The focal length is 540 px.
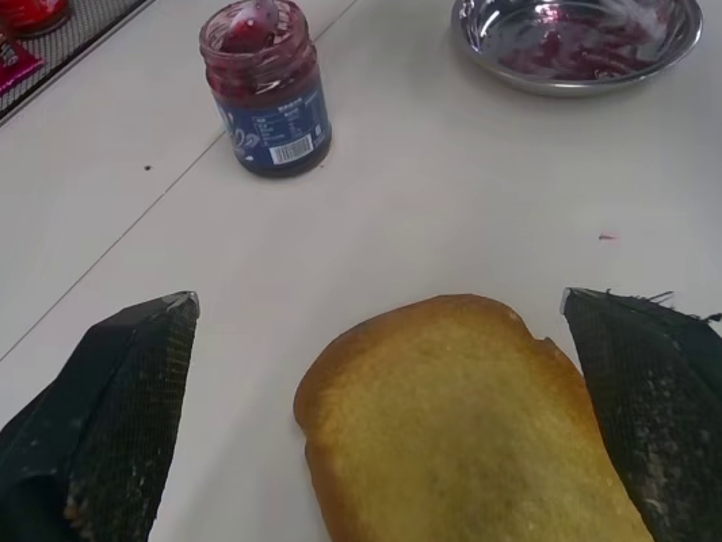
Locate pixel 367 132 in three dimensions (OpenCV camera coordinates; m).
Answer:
(0.004, -0.081, 0.312)

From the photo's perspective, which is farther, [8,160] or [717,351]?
[8,160]

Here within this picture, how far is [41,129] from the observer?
0.349 m

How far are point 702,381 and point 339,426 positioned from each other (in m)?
0.148

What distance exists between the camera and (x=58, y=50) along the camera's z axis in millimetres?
399

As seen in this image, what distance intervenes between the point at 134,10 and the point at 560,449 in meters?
0.437

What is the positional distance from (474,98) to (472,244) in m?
0.108

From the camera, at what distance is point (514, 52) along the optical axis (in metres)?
0.335

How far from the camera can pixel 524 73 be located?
0.998ft

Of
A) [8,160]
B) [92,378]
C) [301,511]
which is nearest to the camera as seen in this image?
[92,378]

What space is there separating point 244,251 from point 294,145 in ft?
0.200

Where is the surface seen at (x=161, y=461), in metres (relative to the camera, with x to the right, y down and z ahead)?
(-0.030, 0.029, 0.080)

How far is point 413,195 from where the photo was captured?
282 millimetres

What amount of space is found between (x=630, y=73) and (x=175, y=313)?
0.315m

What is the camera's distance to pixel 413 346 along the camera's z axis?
216mm

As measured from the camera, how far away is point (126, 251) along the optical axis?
28.2 centimetres

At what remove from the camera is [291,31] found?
245 mm

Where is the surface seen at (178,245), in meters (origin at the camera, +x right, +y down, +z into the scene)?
(-0.097, -0.013, 0.280)

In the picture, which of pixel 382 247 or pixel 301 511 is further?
pixel 382 247

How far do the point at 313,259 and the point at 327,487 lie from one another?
113 millimetres

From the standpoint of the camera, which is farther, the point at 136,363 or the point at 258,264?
the point at 258,264

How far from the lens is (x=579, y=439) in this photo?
0.189 metres

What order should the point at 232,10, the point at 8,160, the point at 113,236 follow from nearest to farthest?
the point at 232,10 < the point at 113,236 < the point at 8,160
